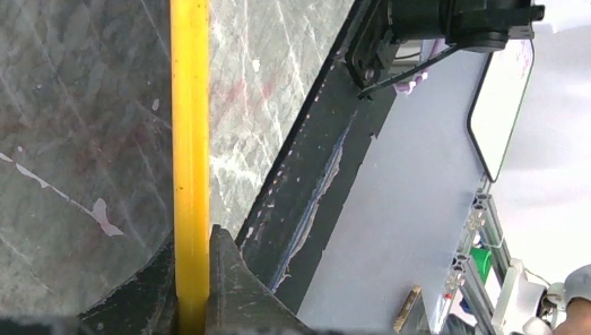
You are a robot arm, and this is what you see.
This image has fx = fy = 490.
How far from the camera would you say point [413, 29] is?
About 53.4 cm.

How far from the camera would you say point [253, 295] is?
About 9.0 cm.

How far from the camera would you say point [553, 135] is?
About 137.3 cm.

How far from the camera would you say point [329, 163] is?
About 50.1 cm.

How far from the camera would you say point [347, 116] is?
About 52.0 cm.

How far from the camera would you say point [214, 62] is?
About 36.2 cm.

